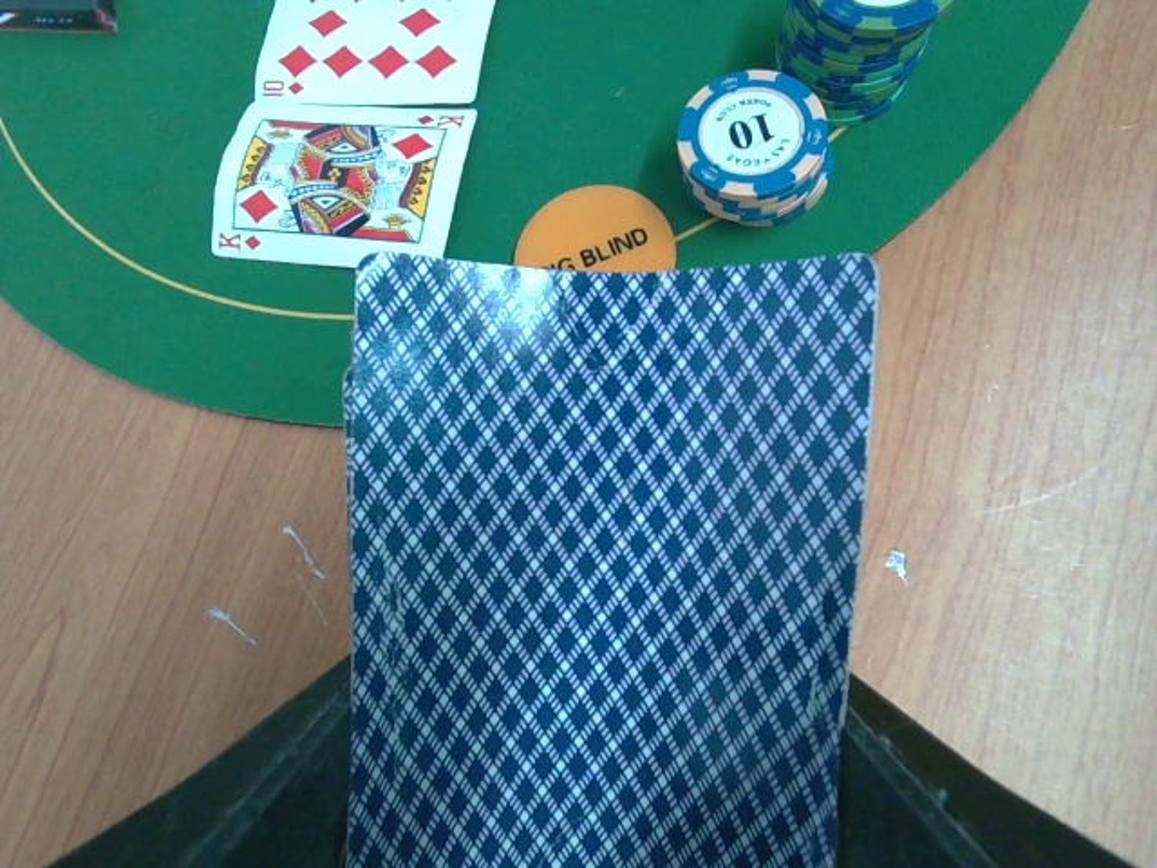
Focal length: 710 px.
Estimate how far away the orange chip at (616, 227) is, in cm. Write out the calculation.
Actual size ~ 4.4 cm
Endpoints: (525, 227), (669, 227)
Size in the image = 669 - 525 = 144 px
Depth = focal length * actual size / size in the image = 710 * 4.4 / 144 = 21.7 cm
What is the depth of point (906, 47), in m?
0.185
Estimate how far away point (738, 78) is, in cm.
19.5
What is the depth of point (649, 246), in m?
0.209
